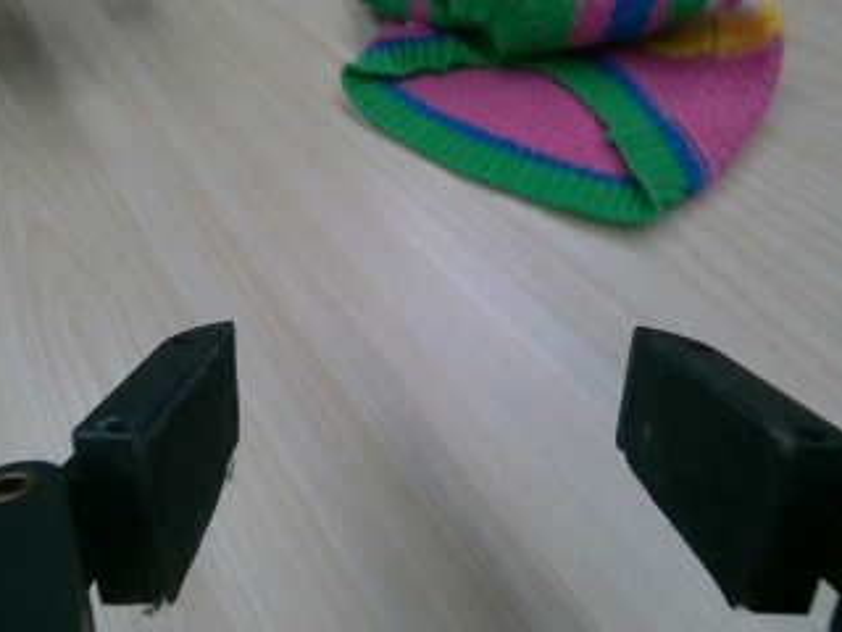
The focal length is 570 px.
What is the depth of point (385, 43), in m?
0.256
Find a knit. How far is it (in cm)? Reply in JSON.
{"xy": [588, 101], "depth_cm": 22.6}
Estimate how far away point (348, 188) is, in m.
0.227
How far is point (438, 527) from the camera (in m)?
0.160
